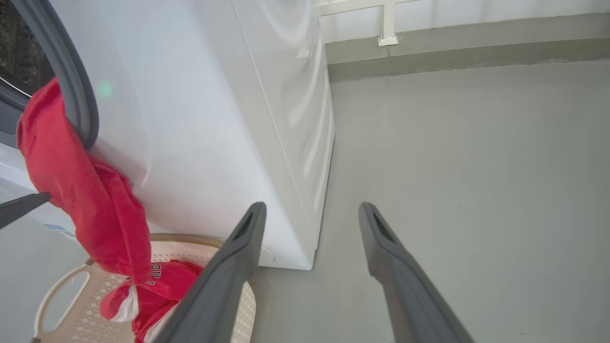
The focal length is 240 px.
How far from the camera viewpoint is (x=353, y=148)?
0.62m

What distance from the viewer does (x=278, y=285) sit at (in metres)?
0.42

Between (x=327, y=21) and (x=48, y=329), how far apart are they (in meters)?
1.13

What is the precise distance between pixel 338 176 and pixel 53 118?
1.595ft

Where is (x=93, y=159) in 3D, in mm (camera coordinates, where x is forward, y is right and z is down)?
(281, -262, -16)

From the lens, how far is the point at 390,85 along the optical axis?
2.604 feet

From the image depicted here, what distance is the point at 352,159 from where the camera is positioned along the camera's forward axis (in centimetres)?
59.4

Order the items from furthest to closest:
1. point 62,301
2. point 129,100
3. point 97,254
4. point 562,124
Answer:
point 562,124 → point 62,301 → point 97,254 → point 129,100

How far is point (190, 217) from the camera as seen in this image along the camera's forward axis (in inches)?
12.99

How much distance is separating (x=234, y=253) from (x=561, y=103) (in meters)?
0.88

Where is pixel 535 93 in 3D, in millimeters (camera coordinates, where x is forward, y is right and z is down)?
(618, 641, -219)

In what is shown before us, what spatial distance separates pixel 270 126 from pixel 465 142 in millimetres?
530

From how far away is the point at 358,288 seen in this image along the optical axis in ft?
1.27

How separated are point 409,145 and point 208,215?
49.7 centimetres

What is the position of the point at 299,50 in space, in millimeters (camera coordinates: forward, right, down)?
(325, -7, -171)

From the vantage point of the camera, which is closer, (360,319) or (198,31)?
(198,31)

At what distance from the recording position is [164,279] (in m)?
0.34

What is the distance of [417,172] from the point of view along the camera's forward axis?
1.728ft

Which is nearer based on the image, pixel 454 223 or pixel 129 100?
pixel 129 100

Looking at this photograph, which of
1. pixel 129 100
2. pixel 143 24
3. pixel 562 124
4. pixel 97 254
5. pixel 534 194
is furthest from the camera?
pixel 562 124

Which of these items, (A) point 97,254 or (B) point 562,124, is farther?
(B) point 562,124

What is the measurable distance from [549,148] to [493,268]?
337 mm

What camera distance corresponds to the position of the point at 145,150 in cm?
24.5
